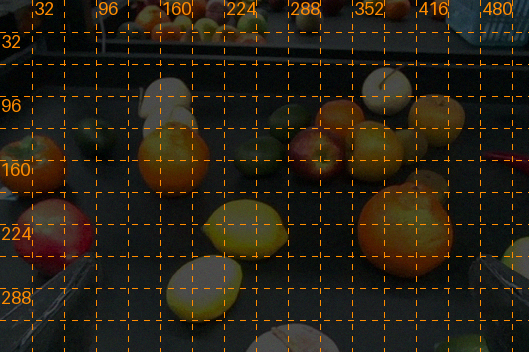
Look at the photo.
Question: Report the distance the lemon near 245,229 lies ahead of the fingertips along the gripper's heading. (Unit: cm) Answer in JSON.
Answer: {"estimate_cm": 33.2}

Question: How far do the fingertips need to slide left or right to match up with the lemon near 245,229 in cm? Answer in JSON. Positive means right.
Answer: {"right_cm": -0.8}

